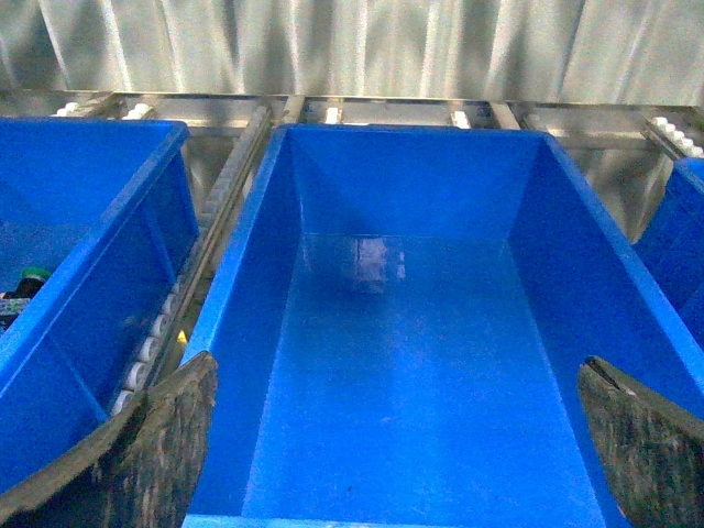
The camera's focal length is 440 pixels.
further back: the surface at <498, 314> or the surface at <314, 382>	The surface at <498, 314>.
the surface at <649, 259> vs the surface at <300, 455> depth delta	12 cm.
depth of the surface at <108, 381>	42 cm.
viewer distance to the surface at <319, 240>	69 cm.
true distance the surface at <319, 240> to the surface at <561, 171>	35 cm.
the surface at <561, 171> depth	53 cm.
